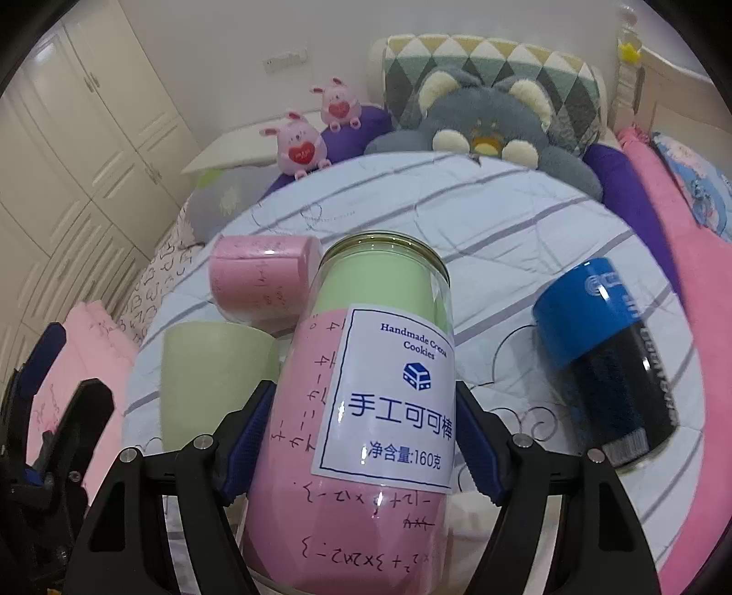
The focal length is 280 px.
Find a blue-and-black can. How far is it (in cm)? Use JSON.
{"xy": [598, 343], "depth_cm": 9.8}
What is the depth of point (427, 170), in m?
0.258
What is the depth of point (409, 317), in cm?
9.4
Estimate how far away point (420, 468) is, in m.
0.068
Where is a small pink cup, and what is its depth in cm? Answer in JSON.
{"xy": [260, 278], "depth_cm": 16.5}
